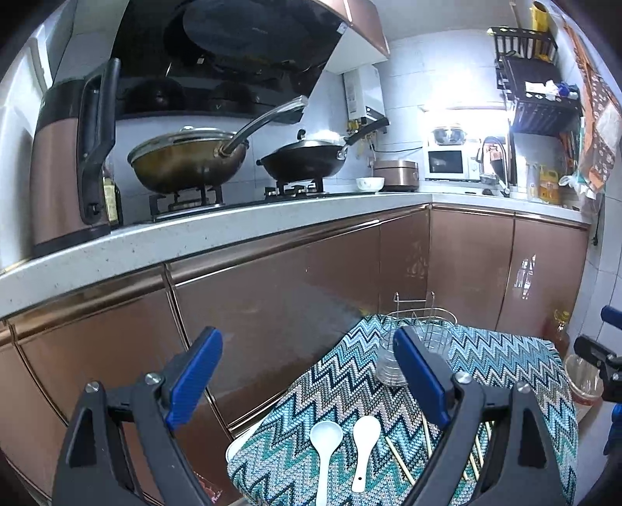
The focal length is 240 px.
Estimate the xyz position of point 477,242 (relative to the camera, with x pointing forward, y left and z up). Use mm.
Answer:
(941, -822, 96)

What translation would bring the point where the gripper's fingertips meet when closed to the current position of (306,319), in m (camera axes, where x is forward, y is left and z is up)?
(0.350, 0.002, -0.082)

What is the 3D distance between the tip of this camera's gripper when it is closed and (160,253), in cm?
22.1

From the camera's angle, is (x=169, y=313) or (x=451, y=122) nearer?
(x=169, y=313)

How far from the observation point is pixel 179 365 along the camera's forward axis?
0.269 ft

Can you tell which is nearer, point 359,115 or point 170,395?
point 170,395

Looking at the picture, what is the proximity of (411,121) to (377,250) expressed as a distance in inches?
55.67

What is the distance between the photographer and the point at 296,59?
0.716 metres

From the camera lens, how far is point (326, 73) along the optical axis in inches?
46.84

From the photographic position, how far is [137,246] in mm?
228

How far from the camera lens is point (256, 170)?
984 millimetres

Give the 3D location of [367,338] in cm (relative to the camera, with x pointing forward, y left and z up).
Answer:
(57.0, -15.0, -19.3)

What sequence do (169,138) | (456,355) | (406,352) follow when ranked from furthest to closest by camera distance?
1. (456,355)
2. (169,138)
3. (406,352)

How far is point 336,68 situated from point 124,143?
1.311m

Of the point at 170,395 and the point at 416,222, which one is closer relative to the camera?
the point at 170,395

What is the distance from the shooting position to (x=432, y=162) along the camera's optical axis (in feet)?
4.711

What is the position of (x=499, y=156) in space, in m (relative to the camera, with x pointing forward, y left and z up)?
(1.054, -1.242, 0.682)

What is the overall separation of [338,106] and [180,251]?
1491mm

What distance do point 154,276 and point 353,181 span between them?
57.78 inches

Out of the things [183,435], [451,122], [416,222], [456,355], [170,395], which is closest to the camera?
[170,395]

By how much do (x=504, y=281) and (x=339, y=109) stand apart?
4.595ft

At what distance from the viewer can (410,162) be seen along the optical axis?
1.363 meters

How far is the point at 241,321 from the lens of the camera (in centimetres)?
36.4

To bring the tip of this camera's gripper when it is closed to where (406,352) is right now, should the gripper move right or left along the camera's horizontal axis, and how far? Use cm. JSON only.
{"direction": "right", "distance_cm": 4.6}

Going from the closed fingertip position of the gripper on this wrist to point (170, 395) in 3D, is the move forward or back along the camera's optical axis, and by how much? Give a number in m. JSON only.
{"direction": "back", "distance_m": 0.065}

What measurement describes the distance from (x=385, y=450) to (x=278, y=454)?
163mm

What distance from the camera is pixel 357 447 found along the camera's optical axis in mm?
276
